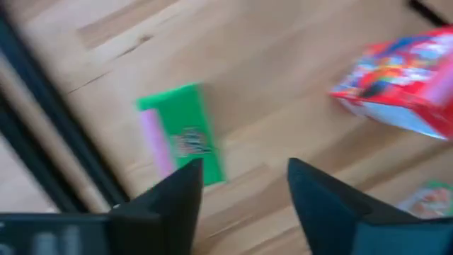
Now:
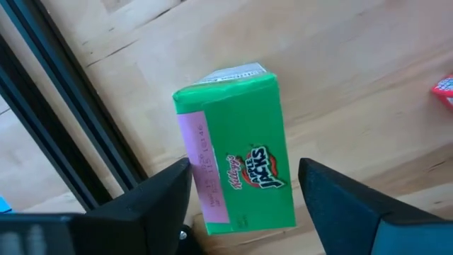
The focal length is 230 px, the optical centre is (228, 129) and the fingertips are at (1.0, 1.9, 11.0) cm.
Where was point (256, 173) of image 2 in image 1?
[192, 144]
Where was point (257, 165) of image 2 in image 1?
[192, 139]
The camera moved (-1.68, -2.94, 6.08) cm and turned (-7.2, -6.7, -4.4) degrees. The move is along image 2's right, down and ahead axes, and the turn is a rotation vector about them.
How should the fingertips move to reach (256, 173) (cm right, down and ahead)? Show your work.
Match in image 1: (192, 144)
Lens distortion: small
Corrected for the turn = (192, 144) rotated by (7.2, 6.7, 4.4) degrees = (219, 113)
Disparity in y = 113 - 173 = -60 px
Pixels from centre = 113 - 129 = -16 px
Depth = (focal length * move down - pixels from centre * move ahead) / disparity = (230 * (-2.94) - (-16) * 6.08) / (-60) = (-676.2 - (-97.28)) / (-60) = -578.92 / (-60) = 9.6 cm
Right of the camera = (x - centre x) * depth / focal length = (256 - 228) * 9.6 / 230 = 1.2 cm
Down from the camera = (y - centre y) * depth / focal length = (173 - 129) * 9.6 / 230 = 1.8 cm
Offset = (right, down, depth) - fingertips = (1.2, 1.8, 9.6) - (1.0, 1.9, 11.0) = (0.2, -0.1, -1.4) cm
Between the fingers? yes
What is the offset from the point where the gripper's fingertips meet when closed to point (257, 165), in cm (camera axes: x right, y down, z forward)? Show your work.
Match in image 1: (192, 139)
Lens distortion: small
Corrected for the turn = (192, 139) rotated by (7.2, 6.7, 4.4) degrees = (220, 108)
Disparity in y = 108 - 165 = -57 px
Pixels from centre = 108 - 129 = -21 px
Depth = (focal length * move down - pixels from centre * move ahead) / disparity = (230 * (-2.94) - (-21) * 6.08) / (-57) = (-676.2 - (-127.68)) / (-57) = -548.52 / (-57) = 9.6 cm
Right of the camera = (x - centre x) * depth / focal length = (257 - 228) * 9.6 / 230 = 1.2 cm
Down from the camera = (y - centre y) * depth / focal length = (165 - 129) * 9.6 / 230 = 1.5 cm
Offset = (right, down, depth) - fingertips = (1.2, 1.5, 9.6) - (1.0, 1.9, 11.0) = (0.2, -0.4, -1.4) cm
Between the fingers? yes
